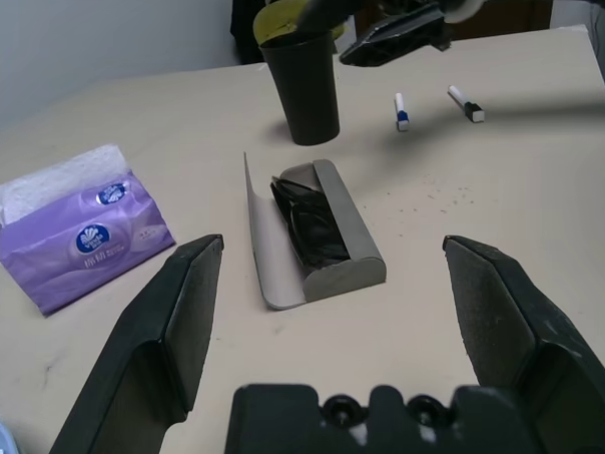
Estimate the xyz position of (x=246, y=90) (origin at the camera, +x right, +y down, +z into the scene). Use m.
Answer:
(-0.103, -0.254, 0.732)

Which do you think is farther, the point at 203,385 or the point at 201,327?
the point at 203,385

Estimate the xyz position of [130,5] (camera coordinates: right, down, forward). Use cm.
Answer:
(-77.7, -100.3, 176.7)

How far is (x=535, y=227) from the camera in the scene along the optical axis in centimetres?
27.5

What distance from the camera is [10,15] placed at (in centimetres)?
135.3

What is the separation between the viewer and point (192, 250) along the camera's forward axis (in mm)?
110

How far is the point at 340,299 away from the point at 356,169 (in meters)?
0.176

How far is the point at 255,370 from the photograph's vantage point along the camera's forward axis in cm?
23.3

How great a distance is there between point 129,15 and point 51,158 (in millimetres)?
1443

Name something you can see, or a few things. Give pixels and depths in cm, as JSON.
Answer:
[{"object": "black cup", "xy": [304, 86], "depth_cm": 42.1}]

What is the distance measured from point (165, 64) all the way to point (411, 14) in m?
1.945

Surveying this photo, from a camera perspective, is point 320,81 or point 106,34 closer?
point 320,81

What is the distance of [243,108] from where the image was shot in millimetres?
644

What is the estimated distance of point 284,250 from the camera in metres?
0.318

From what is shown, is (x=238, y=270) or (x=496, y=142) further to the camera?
(x=496, y=142)

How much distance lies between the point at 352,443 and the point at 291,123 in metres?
0.439

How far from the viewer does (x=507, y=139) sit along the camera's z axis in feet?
1.253

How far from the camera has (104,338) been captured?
28.2 cm
